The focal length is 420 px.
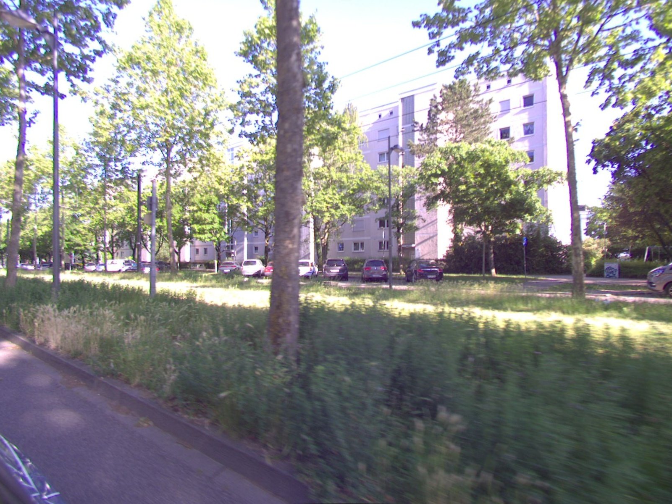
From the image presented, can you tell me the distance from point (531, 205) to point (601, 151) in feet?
19.2

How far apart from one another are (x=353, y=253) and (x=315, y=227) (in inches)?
614

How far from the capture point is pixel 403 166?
39.7 metres

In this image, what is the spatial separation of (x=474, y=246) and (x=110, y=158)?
110ft

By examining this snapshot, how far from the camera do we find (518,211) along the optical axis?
23.3 meters

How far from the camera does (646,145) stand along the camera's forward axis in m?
20.1

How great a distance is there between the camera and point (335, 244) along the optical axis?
2274 inches

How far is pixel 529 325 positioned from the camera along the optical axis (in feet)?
26.5

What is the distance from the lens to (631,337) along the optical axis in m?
6.76

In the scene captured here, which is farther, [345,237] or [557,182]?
[345,237]

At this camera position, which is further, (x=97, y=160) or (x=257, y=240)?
(x=257, y=240)

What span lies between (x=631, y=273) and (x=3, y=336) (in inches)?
1278

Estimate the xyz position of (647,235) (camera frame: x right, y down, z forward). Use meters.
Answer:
(21.58, -1.11, 28.29)

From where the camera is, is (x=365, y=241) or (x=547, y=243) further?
(x=365, y=241)

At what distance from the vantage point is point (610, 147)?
18559 millimetres

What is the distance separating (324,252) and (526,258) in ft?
81.6

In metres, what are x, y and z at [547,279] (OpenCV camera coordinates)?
(14.87, 1.84, 28.94)

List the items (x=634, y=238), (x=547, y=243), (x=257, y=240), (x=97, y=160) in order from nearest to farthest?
(x=634, y=238), (x=547, y=243), (x=97, y=160), (x=257, y=240)

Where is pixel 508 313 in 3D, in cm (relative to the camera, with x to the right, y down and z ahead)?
(419, 146, 1004)

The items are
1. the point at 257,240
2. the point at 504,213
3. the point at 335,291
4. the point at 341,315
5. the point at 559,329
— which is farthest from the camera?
the point at 257,240

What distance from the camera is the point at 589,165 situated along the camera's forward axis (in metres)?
20.3

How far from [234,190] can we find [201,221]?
509 centimetres

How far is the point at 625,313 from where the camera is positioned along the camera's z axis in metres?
9.65
